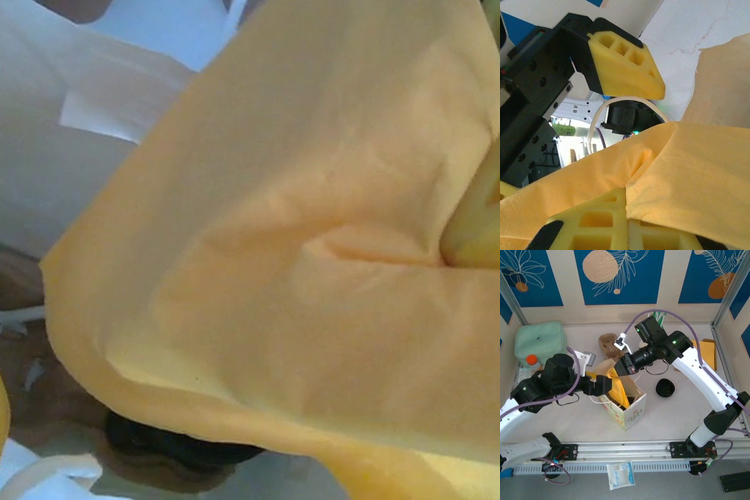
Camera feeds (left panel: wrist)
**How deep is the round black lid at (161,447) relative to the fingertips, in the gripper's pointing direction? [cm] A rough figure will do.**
13

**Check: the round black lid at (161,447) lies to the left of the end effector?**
Yep.

